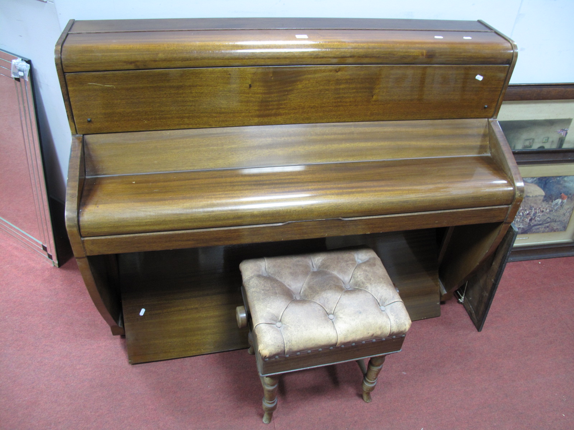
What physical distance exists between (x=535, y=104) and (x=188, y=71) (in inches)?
60.9

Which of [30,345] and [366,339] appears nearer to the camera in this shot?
[366,339]

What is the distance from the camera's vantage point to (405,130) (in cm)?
152

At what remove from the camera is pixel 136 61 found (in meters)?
1.27

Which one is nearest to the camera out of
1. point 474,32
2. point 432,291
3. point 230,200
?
point 230,200

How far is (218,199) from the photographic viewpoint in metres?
1.28

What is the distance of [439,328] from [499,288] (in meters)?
0.43

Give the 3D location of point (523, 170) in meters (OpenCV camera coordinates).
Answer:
(1.12, -0.21, 2.06)

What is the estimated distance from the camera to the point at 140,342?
1.67 metres

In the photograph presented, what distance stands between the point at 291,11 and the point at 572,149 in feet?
4.85

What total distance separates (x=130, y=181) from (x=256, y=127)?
1.43 feet

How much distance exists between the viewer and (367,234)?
1.82 m

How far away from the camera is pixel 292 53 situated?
1328 millimetres

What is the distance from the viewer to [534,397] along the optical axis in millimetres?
1604

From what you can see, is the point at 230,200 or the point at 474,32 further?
the point at 474,32

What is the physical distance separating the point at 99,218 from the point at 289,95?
0.69 meters

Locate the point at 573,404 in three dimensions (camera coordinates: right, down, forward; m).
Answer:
(1.05, 0.69, 1.59)

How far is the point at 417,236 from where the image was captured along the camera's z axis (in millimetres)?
1888

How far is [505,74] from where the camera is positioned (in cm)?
150

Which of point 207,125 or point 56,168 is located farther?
point 56,168

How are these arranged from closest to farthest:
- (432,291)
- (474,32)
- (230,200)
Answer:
(230,200) < (474,32) < (432,291)

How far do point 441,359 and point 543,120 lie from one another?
118 cm

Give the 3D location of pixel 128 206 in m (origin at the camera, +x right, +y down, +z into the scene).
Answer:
(-0.45, -0.03, 1.24)
